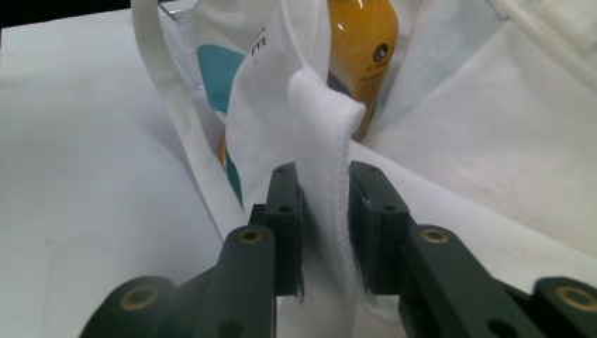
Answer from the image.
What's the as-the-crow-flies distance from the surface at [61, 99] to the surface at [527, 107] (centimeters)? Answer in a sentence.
Between the surface at [61, 99] and the surface at [527, 107], the distance is 43.2 cm.
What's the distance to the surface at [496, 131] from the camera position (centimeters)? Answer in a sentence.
The distance between the lens and the surface at [496, 131] is 17.6 cm.
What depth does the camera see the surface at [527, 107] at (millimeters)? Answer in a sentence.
The range from the camera to the surface at [527, 107] is 169 mm.
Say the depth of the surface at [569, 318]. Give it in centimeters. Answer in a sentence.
In camera coordinates, the surface at [569, 318] has a depth of 5.2 cm.
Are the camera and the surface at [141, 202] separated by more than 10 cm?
Yes
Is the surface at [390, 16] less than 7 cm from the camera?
No
